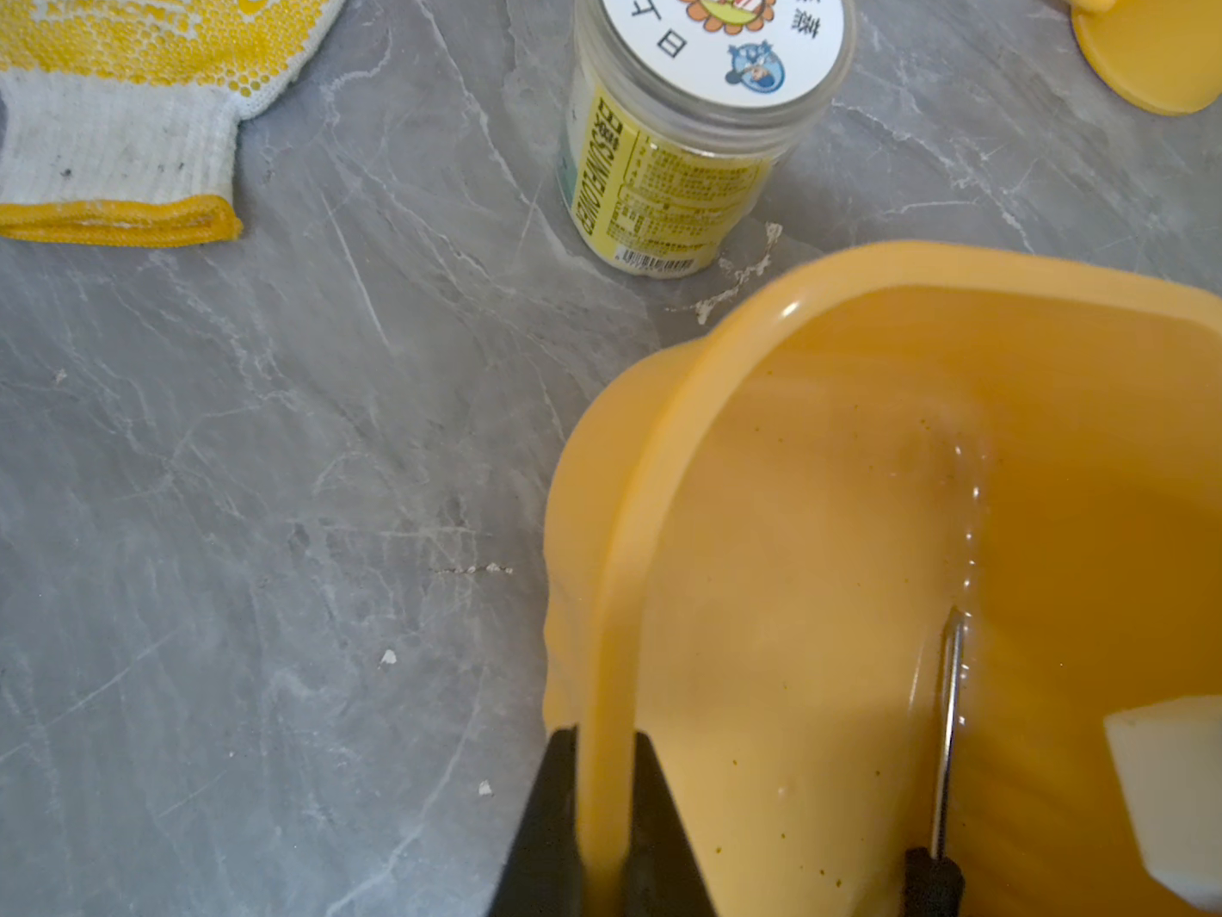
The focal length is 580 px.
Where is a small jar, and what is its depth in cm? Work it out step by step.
Position in the image: (714, 30)
Opposite edges: (572, 91), (821, 114)
Apparent span = sqrt((821 - 572)^2 + (114 - 91)^2) = 250 px
True span ≈ 7.3 cm
Depth = focal length * true span / apparent span = 580 * 7.3 / 250 = 16.9 cm
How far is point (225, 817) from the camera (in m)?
0.166
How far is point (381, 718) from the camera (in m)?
0.179
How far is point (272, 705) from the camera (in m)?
0.174
